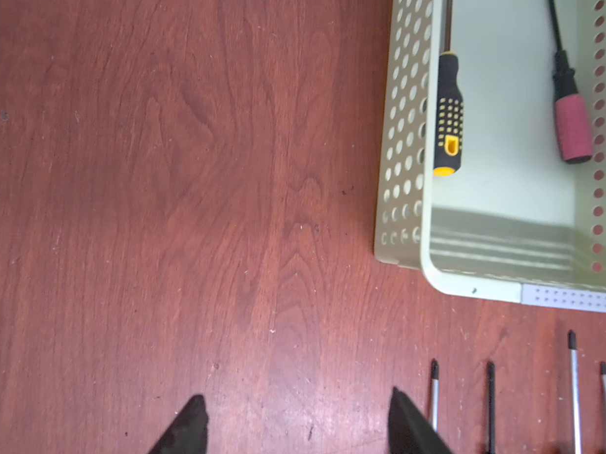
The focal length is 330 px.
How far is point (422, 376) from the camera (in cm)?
26.3
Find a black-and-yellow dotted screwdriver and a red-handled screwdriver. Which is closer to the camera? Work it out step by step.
Black-and-yellow dotted screwdriver: at (447, 162), depth ≈ 25.1 cm
Red-handled screwdriver: at (571, 121), depth ≈ 29.2 cm
Comparison: 25.1 < 29.2
Closer: black-and-yellow dotted screwdriver
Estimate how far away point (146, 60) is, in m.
0.24
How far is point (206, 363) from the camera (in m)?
0.23
